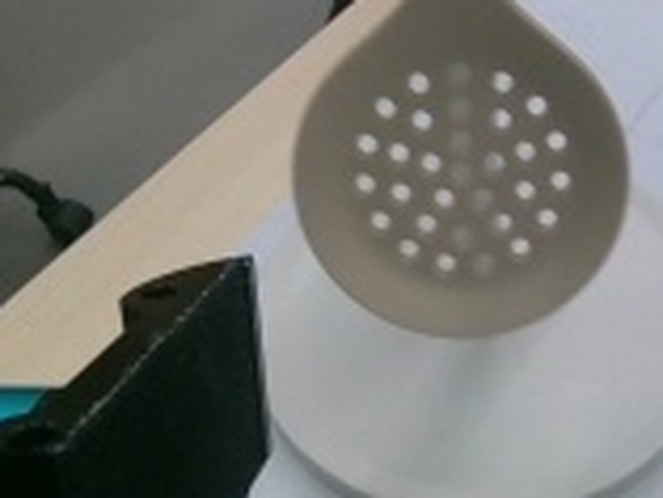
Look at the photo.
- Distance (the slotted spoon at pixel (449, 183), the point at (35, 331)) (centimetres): 25.6
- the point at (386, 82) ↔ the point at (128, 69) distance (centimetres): 139.6
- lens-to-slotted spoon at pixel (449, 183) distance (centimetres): 29.1
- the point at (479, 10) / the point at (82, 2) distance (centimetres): 160.1
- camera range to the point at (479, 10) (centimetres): 26.5
